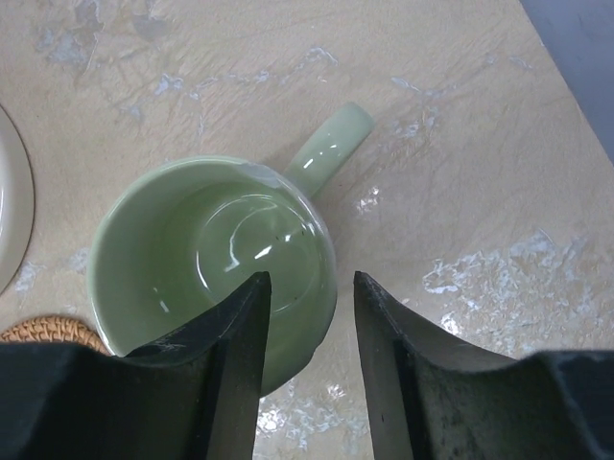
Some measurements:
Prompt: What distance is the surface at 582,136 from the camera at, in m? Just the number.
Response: 0.204

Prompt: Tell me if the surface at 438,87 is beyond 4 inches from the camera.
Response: Yes.

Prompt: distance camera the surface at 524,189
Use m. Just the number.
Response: 0.207

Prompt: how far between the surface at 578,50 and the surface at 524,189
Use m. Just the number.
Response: 0.091

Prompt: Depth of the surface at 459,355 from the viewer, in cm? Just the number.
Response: 7.0

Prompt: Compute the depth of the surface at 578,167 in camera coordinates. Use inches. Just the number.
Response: 8.1

